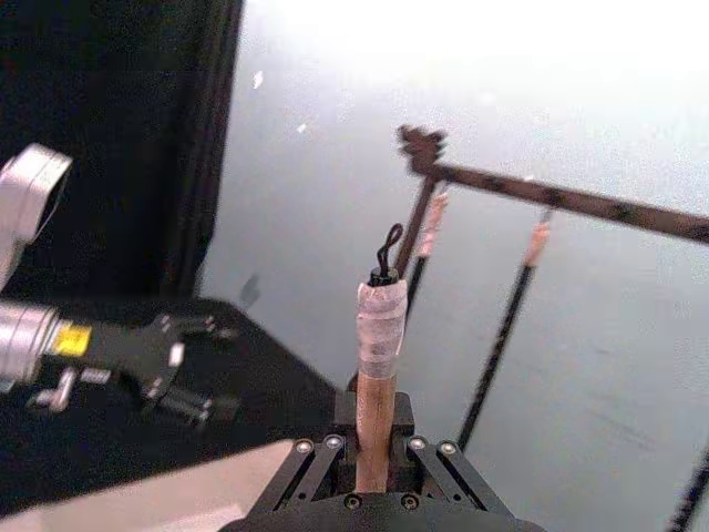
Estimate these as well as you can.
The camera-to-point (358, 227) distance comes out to 0.657 m.
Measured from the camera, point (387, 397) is 0.133 m away.
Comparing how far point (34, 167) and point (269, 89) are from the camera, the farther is point (269, 89).
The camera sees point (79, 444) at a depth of 0.425 m.
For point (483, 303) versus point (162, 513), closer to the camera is point (162, 513).
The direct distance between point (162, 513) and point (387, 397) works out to 0.344 m.
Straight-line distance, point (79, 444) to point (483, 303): 0.449 m.
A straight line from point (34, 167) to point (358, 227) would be 0.451 m long.
